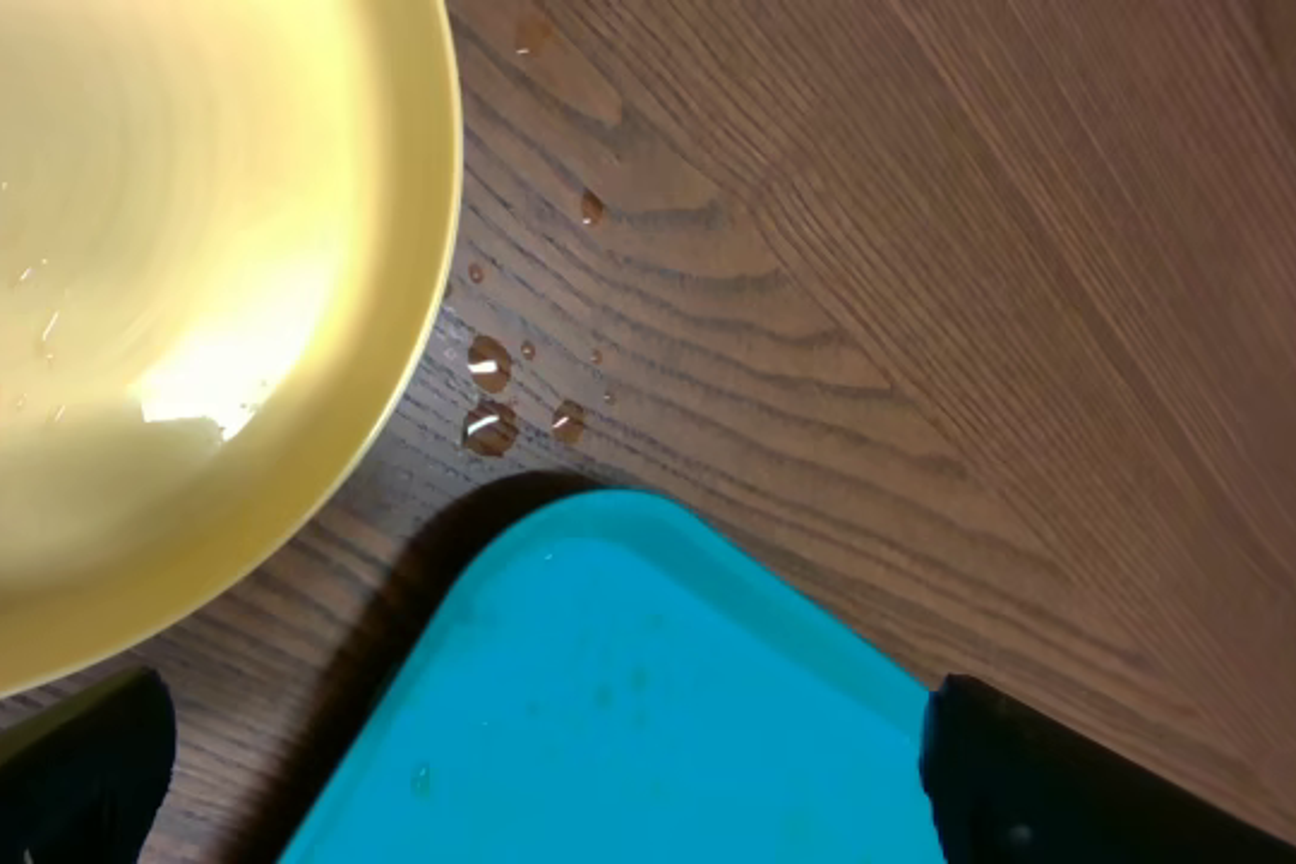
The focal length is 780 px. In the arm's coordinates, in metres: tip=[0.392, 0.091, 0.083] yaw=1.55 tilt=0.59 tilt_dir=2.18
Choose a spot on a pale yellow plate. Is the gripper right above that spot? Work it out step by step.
Pale yellow plate: at (121, 190)
Spot straight below the gripper: (349, 536)
Error right in the picture ≈ -0.043 m
Error up in the picture ≈ 0.072 m
Picture right, in the arm's axes = (cos(yaw), sin(yaw)) = (cos(1.55), sin(1.55)) = (0.021, 1.000)
Picture up, in the arm's axes = (-sin(yaw), cos(yaw)) = (-1.000, 0.021)
Move = error right * picture right + error up * picture up = -0.043 * (0.021, 1.000) + 0.072 * (-1.000, 0.021) = (-0.073, -0.041) m
Goal = tip + move = (0.392, 0.091) + (-0.073, -0.041) = (0.319, 0.050) m
Distance to move = sqrt((-0.073)^2 + (-0.041)^2) = 0.084 m
Lined up (within 0.02 m)? 0.084 >= 0.02, so no
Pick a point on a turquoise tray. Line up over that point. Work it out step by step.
Turquoise tray: at (637, 711)
Spot straight below the gripper: (349, 536)
Error right in the picture ≈ 0.078 m
Error up in the picture ≈ -0.057 m
Picture right, in the arm's axes = (cos(yaw), sin(yaw)) = (cos(1.55), sin(1.55)) = (0.021, 1.000)
Picture up, in the arm's axes = (-sin(yaw), cos(yaw)) = (-1.000, 0.021)
Move = error right * picture right + error up * picture up = 0.078 * (0.021, 1.000) + (-0.057) * (-1.000, 0.021) = (0.059, 0.077) m
Goal = tip + move = (0.392, 0.091) + (0.059, 0.077) = (0.451, 0.168) m
Distance to move = sqrt(0.059^2 + 0.077^2) = 0.097 m
Lined up before the move (within 0.02 m)? 0.097 >= 0.02, so no
